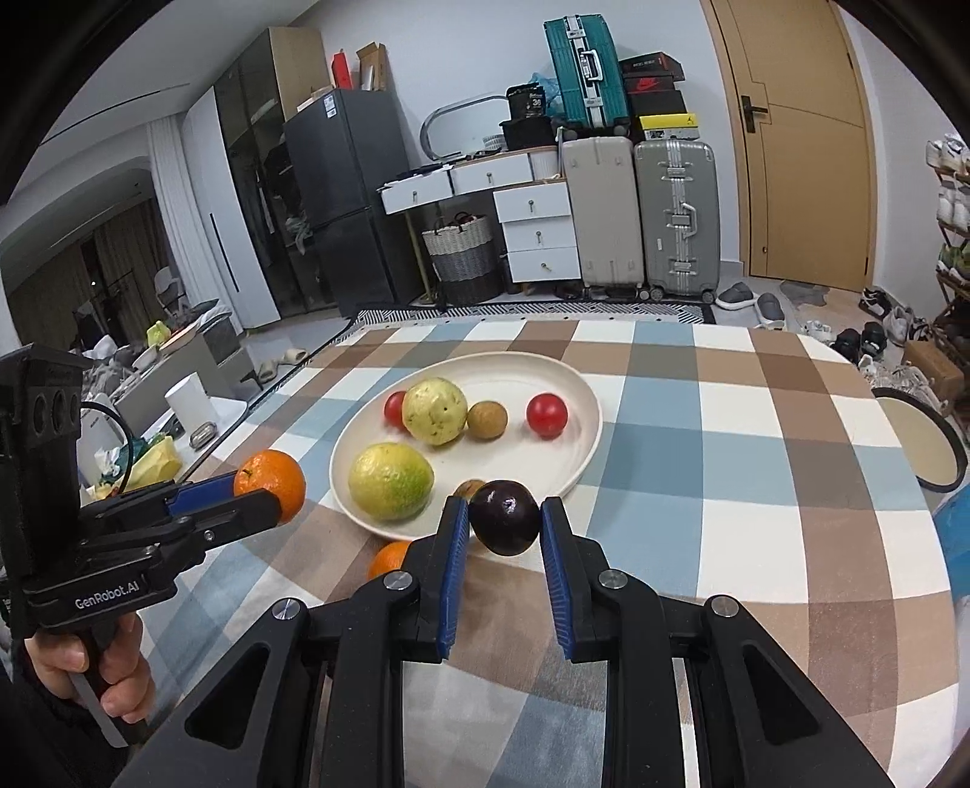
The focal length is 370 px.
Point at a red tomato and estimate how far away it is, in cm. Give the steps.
Position in the image: (547, 414)
Endpoints: (531, 399), (562, 430)
Apparent size = √((562 - 531)² + (430 - 399)²) = 44 px
Real size ≈ 3.1 cm
Depth = focal length × real size / apparent size = 370 × 3.1 / 44 = 26.1 cm
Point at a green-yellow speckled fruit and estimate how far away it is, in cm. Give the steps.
Position in the image: (436, 406)
Endpoints: (404, 398), (465, 423)
Apparent size = √((465 - 404)² + (423 - 398)²) = 66 px
Real size ≈ 4.7 cm
Depth = focal length × real size / apparent size = 370 × 4.7 / 66 = 26.3 cm
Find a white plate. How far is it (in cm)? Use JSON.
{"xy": [510, 379], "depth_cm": 33.1}
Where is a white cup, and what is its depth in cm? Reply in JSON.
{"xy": [187, 397], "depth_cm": 57.2}
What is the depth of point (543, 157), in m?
1.475
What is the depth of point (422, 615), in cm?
7.1
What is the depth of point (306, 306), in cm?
276.4
